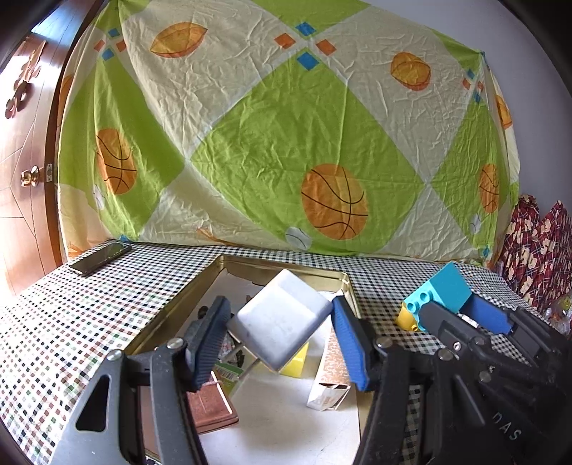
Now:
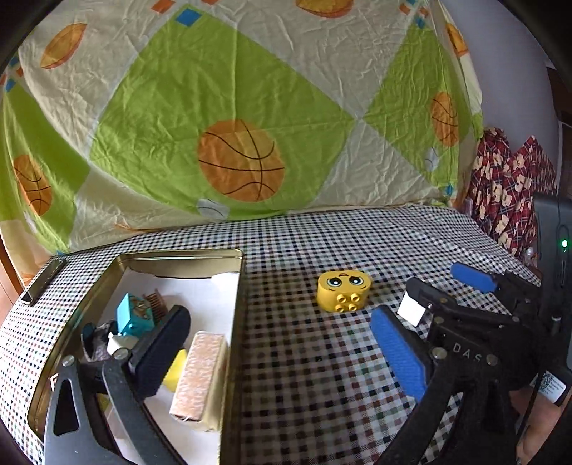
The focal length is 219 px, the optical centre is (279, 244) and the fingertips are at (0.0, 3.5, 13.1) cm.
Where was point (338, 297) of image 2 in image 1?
[415, 318]
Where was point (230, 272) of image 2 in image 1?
[329, 291]
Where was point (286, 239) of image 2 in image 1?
[362, 275]
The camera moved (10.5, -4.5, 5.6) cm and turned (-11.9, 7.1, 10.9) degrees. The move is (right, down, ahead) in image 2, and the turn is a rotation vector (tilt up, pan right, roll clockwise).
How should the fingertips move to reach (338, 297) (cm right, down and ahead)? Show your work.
Match in image 1: (415, 318)
Lens distortion: too large to triangulate
Estimated depth ≈ 22.6 cm
Right of the camera ≈ 6.4 cm
Down from the camera ≈ 5.7 cm
Offset = (right, down, depth) - fingertips = (6.4, 5.7, 22.6) - (0.0, 3.5, 13.1) = (6.4, 2.2, 9.5) cm
Between the fingers? no
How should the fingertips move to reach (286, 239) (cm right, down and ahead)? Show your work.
Match in image 1: (362, 275)
Lens distortion: too large to triangulate
Estimated depth ≈ 38.5 cm
Right of the camera = (x - centre x) * depth / focal length = (286 - 279) * 38.5 / 219 = 1.2 cm
Down from the camera = (y - centre y) * depth / focal length = (239 - 244) * 38.5 / 219 = -0.9 cm
Offset = (right, down, depth) - fingertips = (1.2, -0.9, 38.5) - (0.0, 3.5, 13.1) = (1.2, -4.4, 25.4) cm
Between the fingers? no
